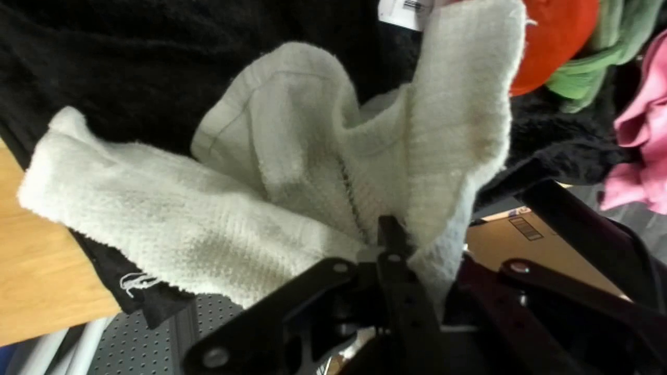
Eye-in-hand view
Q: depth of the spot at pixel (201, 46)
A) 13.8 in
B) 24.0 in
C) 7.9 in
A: C)
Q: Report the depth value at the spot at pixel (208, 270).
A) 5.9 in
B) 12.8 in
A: A)
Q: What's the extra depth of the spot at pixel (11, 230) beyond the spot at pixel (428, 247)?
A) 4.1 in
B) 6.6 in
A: A)
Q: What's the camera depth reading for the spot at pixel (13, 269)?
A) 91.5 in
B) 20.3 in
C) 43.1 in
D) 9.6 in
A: D)
